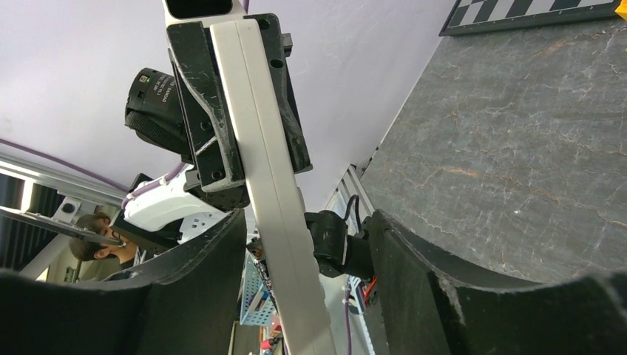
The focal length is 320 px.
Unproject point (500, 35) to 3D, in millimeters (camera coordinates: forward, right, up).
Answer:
(458, 273, 206)

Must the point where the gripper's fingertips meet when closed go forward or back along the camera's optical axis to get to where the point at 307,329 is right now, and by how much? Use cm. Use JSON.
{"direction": "back", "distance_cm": 2.4}

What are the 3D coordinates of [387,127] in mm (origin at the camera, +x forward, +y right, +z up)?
(759, 179, 121)

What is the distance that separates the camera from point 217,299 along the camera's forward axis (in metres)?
0.099

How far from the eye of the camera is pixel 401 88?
720 millimetres

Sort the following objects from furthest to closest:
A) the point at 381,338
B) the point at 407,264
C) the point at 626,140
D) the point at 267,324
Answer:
the point at 267,324
the point at 381,338
the point at 626,140
the point at 407,264

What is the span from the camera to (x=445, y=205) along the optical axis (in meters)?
0.441

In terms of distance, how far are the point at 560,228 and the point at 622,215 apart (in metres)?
0.046

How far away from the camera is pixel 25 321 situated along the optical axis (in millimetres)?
38

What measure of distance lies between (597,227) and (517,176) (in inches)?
3.82

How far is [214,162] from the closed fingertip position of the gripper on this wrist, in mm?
73

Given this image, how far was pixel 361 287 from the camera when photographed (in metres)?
0.557

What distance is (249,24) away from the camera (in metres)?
0.128

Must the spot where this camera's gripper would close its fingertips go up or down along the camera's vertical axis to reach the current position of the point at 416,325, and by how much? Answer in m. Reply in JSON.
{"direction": "down", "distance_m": 0.021}

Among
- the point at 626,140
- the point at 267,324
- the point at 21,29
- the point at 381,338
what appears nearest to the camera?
the point at 626,140

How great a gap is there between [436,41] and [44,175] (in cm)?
87.4

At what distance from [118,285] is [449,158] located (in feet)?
1.552

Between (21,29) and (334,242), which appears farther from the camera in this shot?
(21,29)

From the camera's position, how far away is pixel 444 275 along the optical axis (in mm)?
74

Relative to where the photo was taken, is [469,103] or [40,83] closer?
[469,103]

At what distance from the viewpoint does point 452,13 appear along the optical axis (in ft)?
1.855

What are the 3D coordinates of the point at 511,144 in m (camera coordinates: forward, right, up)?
(0.376, 0.236, 0.040)

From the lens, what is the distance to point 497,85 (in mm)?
431

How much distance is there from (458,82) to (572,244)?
31.8 centimetres

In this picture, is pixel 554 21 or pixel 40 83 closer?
pixel 554 21

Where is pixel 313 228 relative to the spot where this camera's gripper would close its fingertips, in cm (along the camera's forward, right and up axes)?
(33.0, 0.4, -5.7)

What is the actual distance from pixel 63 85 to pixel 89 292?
2.580 feet
